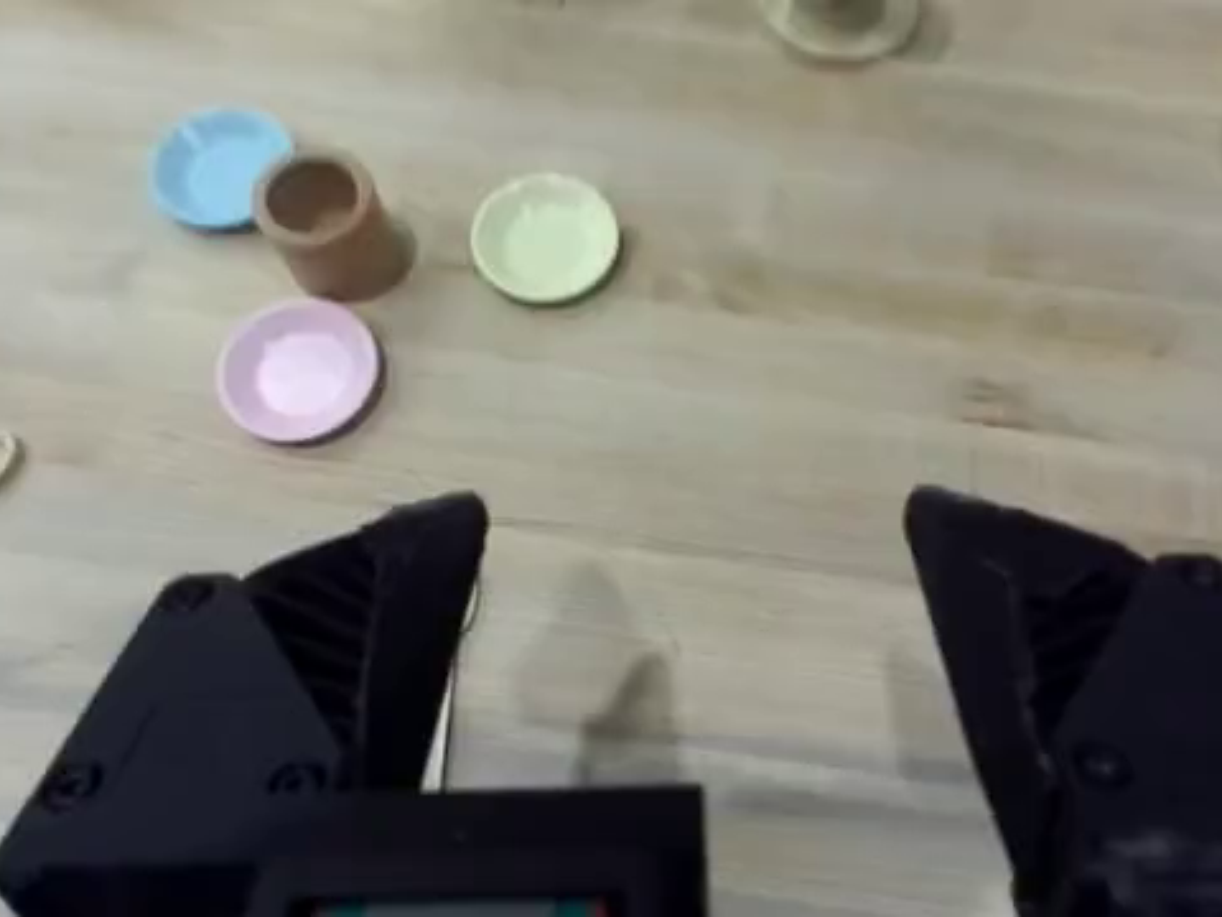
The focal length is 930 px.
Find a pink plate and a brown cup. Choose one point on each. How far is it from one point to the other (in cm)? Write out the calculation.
Pink plate: at (299, 370), depth ≈ 47.6 cm
Brown cup: at (327, 222), depth ≈ 49.3 cm
Difference across the image ≈ 8.0 cm
Depth difference = 49.3 - 47.6 = 1.7 cm
Distance = √(difference across the image² + depth difference²) = √(8.0² + 1.7²) = 8.2 cm
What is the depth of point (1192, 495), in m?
0.48
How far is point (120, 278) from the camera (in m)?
0.50
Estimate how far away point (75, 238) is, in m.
0.51
